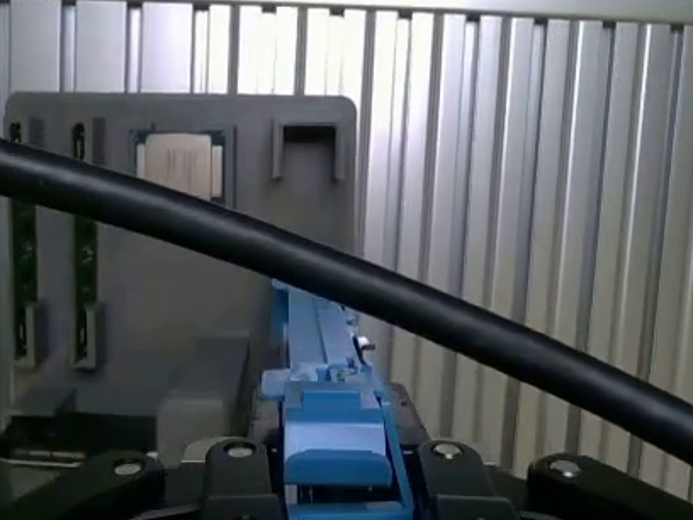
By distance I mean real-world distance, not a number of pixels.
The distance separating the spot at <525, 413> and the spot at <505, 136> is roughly 17.1 cm.
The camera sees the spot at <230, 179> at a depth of 38.0 cm.
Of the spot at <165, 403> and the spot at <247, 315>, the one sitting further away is the spot at <247, 315>.
